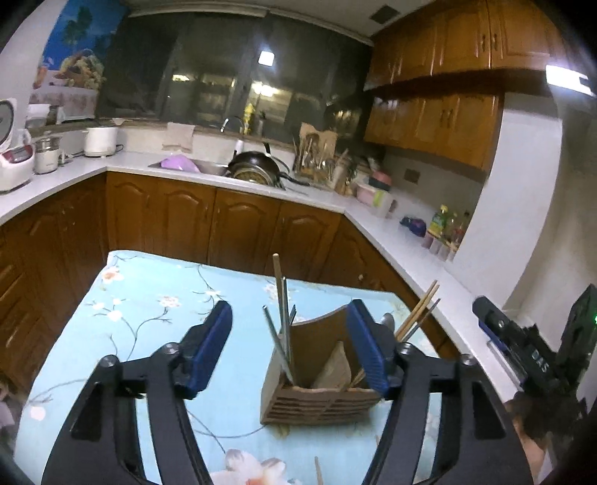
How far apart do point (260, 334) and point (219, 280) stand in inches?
6.76

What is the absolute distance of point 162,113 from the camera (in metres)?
1.466

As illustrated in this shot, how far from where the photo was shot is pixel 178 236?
4.037 ft

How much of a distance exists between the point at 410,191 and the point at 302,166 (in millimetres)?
810

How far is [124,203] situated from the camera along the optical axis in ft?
3.570

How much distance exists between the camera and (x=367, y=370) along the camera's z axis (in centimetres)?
7.9

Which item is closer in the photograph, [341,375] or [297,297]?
[341,375]

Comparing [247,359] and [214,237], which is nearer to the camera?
[247,359]

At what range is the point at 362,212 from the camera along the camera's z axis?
1.313m

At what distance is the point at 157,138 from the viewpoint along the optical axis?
142.4 centimetres

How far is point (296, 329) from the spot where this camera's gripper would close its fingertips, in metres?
0.126

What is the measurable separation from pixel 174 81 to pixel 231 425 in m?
2.125

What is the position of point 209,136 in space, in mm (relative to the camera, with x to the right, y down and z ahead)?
(-563, -791, 1482)

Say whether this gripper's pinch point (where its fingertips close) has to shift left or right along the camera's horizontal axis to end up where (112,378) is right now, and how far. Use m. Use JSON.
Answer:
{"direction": "left", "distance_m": 0.061}

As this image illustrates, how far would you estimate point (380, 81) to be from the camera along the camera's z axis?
1257 mm

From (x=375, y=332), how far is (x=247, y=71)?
6.515 ft

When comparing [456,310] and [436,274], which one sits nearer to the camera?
[456,310]

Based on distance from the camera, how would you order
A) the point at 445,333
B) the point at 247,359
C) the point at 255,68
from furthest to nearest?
the point at 255,68, the point at 445,333, the point at 247,359

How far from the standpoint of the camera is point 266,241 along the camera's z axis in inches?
51.83

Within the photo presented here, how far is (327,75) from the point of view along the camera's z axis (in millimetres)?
1515

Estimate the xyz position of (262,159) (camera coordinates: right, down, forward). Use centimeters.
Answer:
(-13.9, -49.4, 125.2)

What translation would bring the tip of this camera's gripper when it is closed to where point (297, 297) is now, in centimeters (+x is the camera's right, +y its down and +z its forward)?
(2.5, 8.5, 39.5)

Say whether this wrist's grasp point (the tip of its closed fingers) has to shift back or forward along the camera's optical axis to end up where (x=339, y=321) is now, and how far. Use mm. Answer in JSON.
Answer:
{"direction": "forward", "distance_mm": 114}

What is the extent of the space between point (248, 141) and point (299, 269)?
955 mm

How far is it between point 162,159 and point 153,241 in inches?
22.04

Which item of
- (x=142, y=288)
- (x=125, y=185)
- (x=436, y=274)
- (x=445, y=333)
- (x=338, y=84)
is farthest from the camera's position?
(x=338, y=84)

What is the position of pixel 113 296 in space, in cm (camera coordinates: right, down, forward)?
(-34.0, 10.0, 35.0)
